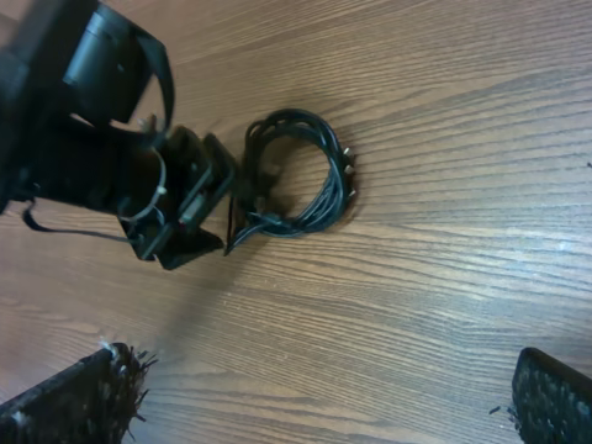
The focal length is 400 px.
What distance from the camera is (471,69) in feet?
1.038

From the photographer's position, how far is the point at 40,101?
231 mm

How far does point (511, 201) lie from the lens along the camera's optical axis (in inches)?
11.24

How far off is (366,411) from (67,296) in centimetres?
52.9

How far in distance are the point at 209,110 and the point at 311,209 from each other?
22.6cm

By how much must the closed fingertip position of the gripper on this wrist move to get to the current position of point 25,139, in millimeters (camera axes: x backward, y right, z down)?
(-136, -156, -79)

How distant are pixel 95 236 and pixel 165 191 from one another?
385 millimetres

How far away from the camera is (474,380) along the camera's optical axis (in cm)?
28.5

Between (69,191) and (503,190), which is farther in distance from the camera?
(503,190)

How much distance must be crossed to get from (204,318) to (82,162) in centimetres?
25.2

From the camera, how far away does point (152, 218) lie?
31.8 centimetres

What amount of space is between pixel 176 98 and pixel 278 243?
27.6 centimetres

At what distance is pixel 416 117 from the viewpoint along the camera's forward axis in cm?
34.1

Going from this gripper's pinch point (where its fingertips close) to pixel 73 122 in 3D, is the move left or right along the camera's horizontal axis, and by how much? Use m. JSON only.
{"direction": "left", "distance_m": 0.143}

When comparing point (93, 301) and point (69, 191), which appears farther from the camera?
point (93, 301)

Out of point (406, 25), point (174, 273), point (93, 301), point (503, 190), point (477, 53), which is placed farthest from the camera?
point (93, 301)

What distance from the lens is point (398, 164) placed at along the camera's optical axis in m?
0.345

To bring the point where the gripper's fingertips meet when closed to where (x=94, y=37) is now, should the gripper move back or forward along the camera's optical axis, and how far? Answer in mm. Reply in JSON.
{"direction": "forward", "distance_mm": 140}

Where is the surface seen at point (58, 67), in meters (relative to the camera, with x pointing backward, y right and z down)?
(-0.231, -0.131, -0.086)

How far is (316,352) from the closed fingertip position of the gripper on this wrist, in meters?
0.289

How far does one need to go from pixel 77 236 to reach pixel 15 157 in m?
0.480

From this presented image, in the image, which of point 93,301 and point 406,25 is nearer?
point 406,25

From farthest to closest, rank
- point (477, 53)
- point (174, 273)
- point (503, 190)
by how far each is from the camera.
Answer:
point (174, 273) → point (477, 53) → point (503, 190)

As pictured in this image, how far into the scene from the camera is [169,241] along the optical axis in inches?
13.66

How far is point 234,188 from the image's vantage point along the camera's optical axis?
0.342 meters

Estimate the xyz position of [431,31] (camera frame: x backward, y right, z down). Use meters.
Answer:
(-0.343, 0.120, -0.169)

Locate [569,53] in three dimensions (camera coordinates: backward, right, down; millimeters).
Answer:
(-274, 200, -124)
